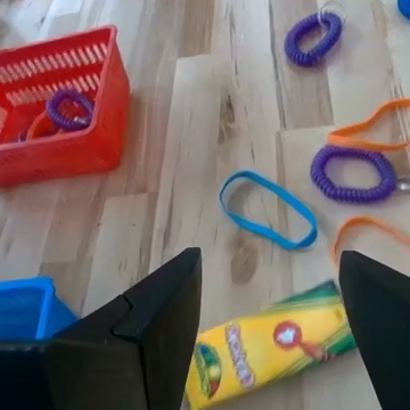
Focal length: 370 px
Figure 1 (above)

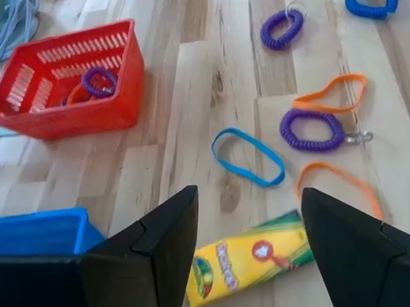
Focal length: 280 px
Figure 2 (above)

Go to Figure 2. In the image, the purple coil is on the right.
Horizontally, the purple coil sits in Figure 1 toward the right.
